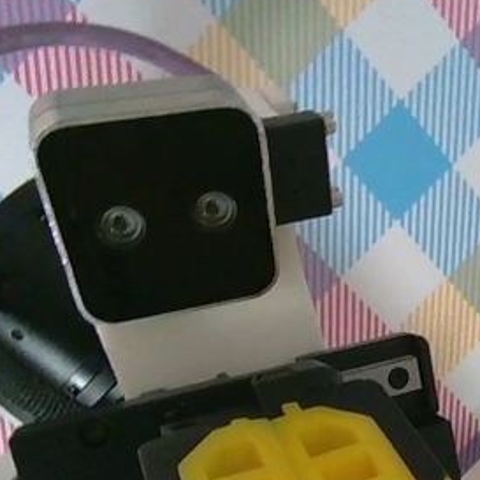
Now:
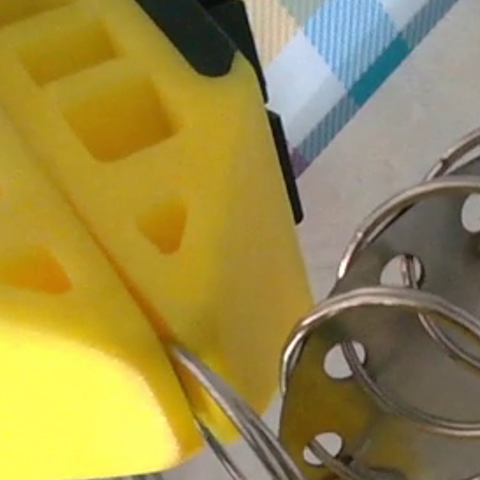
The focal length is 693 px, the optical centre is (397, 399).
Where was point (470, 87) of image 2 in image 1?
out of view
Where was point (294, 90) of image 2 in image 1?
out of view
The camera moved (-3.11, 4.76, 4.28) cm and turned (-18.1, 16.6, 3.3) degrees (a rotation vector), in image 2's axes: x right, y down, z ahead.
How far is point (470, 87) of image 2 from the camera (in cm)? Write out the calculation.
In image 1: out of view, so can't triangulate
Depth ≈ 64.2 cm
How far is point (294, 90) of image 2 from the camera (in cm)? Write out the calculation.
In image 1: out of view, so can't triangulate
Depth ≈ 74.5 cm
